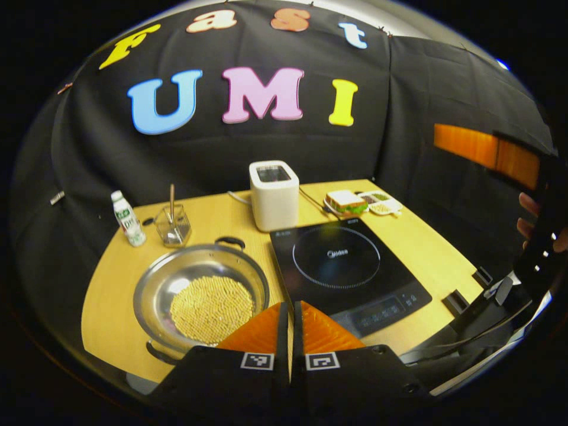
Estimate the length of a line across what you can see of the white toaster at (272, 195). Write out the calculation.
Real size ≈ 12.9 cm
Edges: (250, 197), (299, 194)
Apparent size = sqrt((299 - 250)^2 + (197 - 194)^2) = 49 px
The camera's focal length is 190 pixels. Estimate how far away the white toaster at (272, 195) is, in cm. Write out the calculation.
Depth = focal length * real size / apparent size = 190 * 12.9 / 49 = 50.0 cm
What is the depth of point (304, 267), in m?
0.367
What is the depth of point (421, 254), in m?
0.438
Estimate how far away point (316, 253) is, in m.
0.401
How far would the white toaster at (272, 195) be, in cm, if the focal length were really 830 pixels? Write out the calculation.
Depth = focal length * real size / apparent size = 830 * 12.9 / 49 = 218.5 cm
